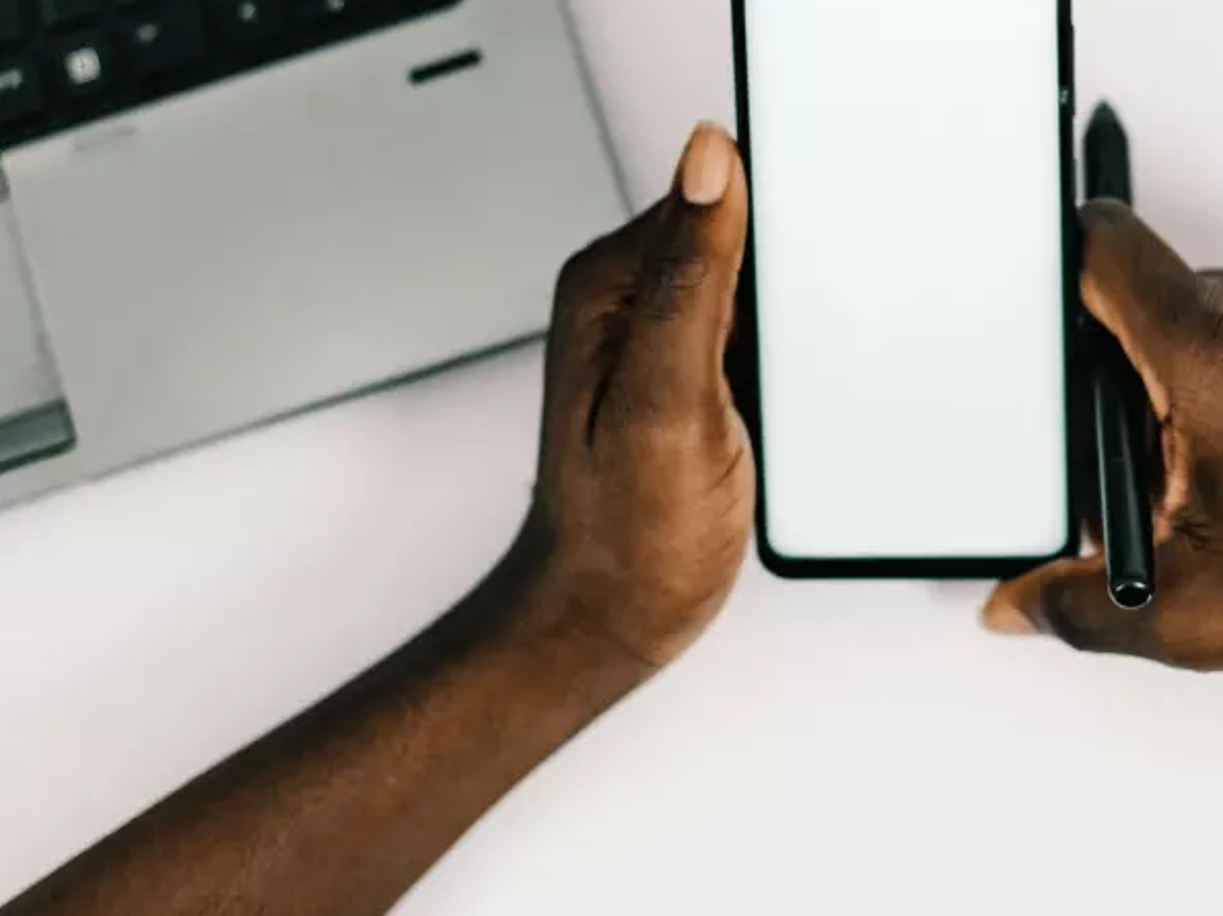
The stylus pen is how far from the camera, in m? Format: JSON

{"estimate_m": 0.612}

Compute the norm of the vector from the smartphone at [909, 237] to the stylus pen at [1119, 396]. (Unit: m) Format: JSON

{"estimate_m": 0.064}

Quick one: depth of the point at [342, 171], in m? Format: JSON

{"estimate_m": 0.672}

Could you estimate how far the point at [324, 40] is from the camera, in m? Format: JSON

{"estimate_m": 0.675}

